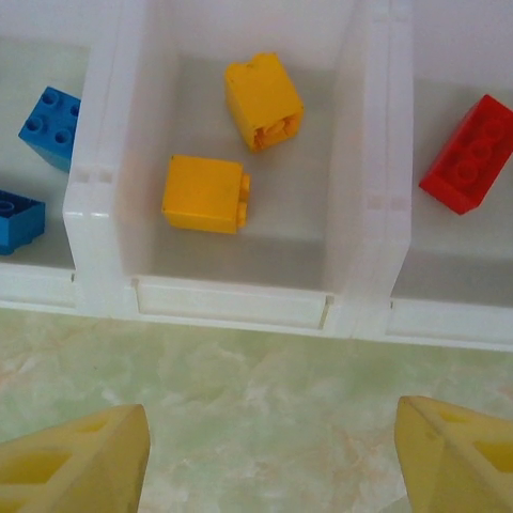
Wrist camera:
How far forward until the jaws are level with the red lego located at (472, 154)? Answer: It's 17.3 centimeters.
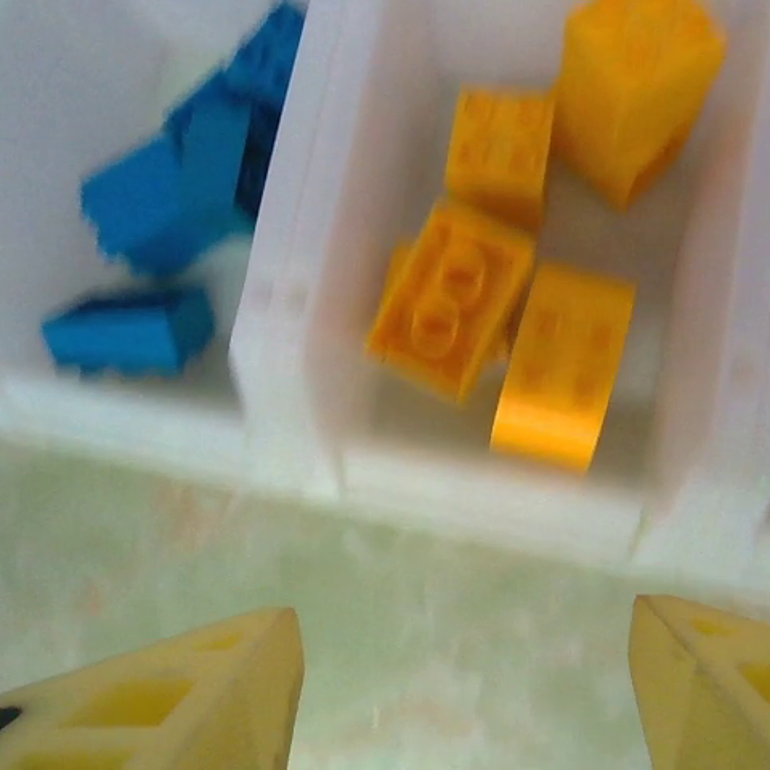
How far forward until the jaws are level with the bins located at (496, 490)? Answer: It's 8.4 centimeters.
